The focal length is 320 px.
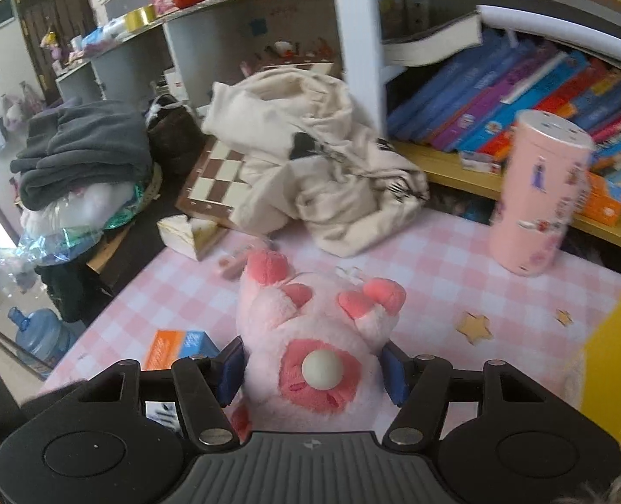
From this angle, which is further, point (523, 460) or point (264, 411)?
point (264, 411)

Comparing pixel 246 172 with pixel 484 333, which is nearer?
pixel 484 333

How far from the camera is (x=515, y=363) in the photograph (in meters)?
0.236

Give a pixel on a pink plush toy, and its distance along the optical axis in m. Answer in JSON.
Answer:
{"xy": [312, 337], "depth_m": 0.107}

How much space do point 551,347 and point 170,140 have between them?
21.12 inches

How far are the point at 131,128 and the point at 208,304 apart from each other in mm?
290

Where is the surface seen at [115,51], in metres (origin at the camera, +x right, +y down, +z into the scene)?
(-0.562, -0.590, 0.677)

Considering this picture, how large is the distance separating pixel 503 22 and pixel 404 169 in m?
0.208

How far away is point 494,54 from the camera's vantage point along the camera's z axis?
0.973 feet

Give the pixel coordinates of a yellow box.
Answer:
(612, 359)

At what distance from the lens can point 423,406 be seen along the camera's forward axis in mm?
66

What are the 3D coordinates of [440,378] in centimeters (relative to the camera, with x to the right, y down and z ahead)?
(3.6, 3.4, 7.8)

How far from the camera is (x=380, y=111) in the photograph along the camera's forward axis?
35.4 cm

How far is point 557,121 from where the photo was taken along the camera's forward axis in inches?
8.90

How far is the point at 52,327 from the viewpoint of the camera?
0.908 m

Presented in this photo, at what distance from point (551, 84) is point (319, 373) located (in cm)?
42.2

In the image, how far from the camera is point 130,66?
744mm

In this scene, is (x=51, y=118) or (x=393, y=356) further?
(x=51, y=118)

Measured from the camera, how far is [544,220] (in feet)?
0.819
